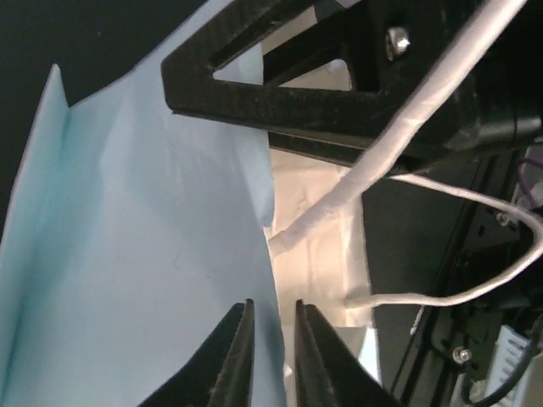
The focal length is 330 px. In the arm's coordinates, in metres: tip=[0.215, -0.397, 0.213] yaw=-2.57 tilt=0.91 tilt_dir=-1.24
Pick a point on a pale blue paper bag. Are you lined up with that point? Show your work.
Pale blue paper bag: at (134, 242)
Where the gripper would land if lowered vertically: (207, 341)
Offset right in the image ≈ -0.066 m
Offset up in the image ≈ 0.075 m
Image right, in the arm's axes = (cos(yaw), sin(yaw)) = (cos(-2.57), sin(-2.57)) = (-0.841, -0.541)
Image up, in the arm's axes = (-sin(yaw), cos(yaw)) = (0.541, -0.841)
Move = offset right × image right + offset up × image up = -0.066 × (-0.841, -0.541) + 0.075 × (0.541, -0.841) = (0.096, -0.027) m
New position = tip + move = (0.215, -0.397) + (0.096, -0.027) = (0.311, -0.424) m
Distance to move = √(0.096² + (-0.027)²) = 0.100 m
Lined up (within 0.02 m)? 0.100 ≥ 0.02, so no
